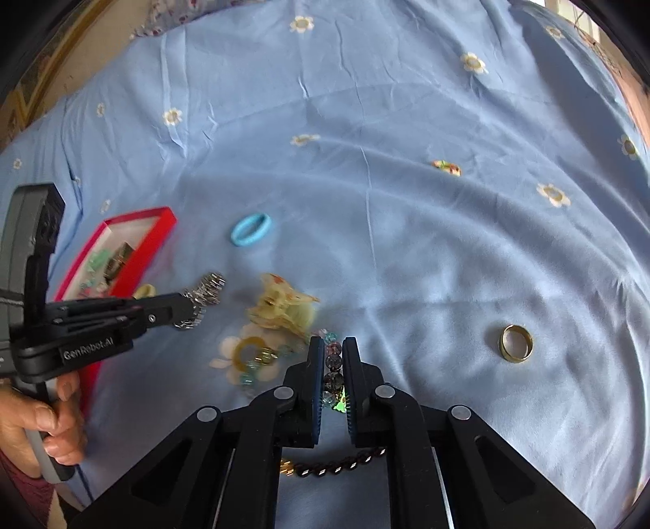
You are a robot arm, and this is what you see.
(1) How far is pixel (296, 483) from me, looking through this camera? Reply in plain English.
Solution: The camera is separated from pixel (296, 483) by 9.2 cm.
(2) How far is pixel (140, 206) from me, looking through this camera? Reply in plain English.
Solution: The camera is separated from pixel (140, 206) by 39.2 cm.
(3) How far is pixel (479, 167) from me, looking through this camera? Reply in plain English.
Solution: The camera is separated from pixel (479, 167) by 22.0 cm.
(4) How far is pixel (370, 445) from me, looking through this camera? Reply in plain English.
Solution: The camera is separated from pixel (370, 445) by 6.6 cm.
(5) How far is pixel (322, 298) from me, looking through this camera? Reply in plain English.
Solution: The camera is separated from pixel (322, 298) by 16.4 cm.
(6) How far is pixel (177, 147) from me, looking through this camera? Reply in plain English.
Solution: The camera is separated from pixel (177, 147) by 39.7 cm.
